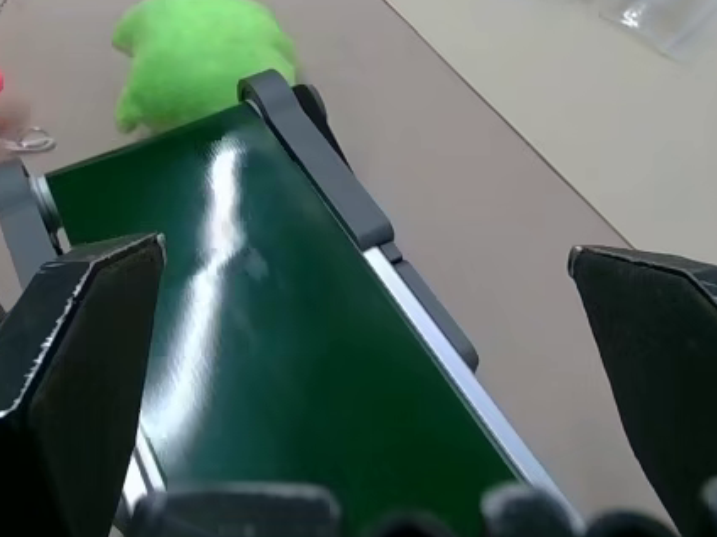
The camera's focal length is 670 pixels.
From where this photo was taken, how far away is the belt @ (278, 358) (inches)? 7.2
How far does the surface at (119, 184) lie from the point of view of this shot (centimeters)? 21.6
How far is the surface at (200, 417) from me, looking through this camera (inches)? 6.7
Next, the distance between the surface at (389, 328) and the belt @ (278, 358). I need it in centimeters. 3.2
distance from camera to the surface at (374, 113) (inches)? 13.2
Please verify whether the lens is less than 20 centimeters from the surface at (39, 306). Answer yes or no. yes
